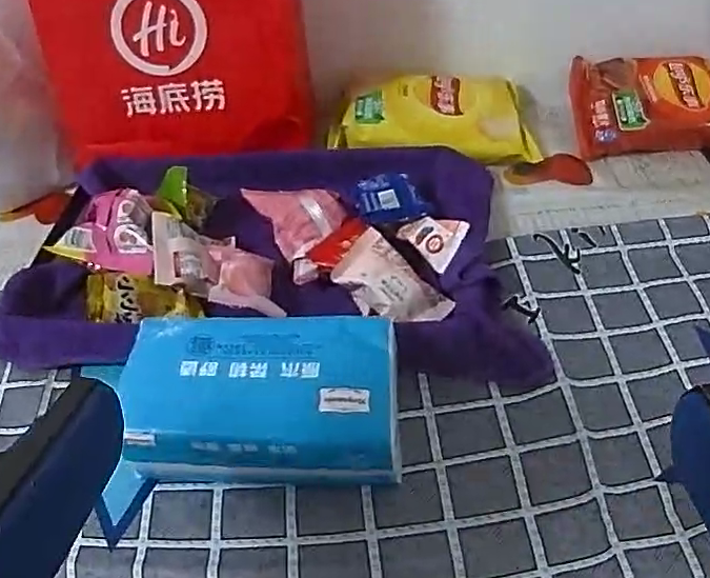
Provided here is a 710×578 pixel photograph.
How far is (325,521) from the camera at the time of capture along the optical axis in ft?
1.13

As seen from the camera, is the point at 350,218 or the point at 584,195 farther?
the point at 584,195

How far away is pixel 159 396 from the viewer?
13.50 inches

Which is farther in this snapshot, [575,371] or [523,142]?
[523,142]

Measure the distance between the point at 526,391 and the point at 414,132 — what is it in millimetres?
265

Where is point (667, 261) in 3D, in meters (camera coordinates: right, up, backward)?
(0.238, 0.016, -0.457)

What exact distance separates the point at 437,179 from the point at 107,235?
0.864 feet

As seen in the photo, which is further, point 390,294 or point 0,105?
point 0,105

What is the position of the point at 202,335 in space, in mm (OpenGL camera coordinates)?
(-88, -28, -370)

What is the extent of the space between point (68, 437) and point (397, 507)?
0.915ft

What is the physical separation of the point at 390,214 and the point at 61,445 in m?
0.39

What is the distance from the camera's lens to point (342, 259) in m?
0.43

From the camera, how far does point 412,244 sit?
18.31 inches

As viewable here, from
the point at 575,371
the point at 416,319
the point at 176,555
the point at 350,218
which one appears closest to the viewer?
the point at 176,555

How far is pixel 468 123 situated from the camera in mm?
562

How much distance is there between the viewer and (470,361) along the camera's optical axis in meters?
0.40

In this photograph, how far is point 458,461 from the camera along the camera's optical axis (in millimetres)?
364

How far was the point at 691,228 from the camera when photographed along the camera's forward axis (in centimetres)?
47.6

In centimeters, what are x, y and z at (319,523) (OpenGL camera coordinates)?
(-2.1, -13.0, -34.4)

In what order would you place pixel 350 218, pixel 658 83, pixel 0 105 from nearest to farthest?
pixel 350 218 → pixel 0 105 → pixel 658 83

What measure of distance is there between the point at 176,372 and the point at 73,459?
26.3 cm

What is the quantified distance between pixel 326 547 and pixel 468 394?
0.428 feet

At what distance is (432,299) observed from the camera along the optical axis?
437 millimetres
